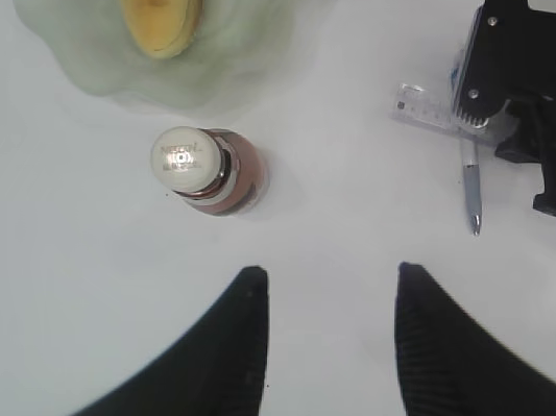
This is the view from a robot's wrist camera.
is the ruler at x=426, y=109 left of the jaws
nope

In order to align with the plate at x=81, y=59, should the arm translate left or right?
Relative to the end effector, the plate at x=81, y=59 falls on the left.

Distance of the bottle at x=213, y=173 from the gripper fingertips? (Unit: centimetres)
The separation between the fingertips and the bottle at x=213, y=173 measures 15.0 centimetres.

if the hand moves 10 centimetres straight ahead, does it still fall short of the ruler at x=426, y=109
yep

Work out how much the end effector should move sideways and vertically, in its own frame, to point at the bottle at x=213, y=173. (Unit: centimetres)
To center the bottle at x=213, y=173 on the tool axis, the gripper moves 5.7 centimetres left and 2.2 centimetres down.

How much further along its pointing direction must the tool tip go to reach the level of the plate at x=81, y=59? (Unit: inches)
In the pointing direction, the distance still to close between the jaws and the plate at x=81, y=59 is 10.8 inches.

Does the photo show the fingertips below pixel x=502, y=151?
Yep.

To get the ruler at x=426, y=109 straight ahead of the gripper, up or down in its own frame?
To aim directly at the ruler at x=426, y=109, the end effector must shift, in its own frame, down.

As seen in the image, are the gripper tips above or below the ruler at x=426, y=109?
The gripper tips appear below the ruler at x=426, y=109 in the image.

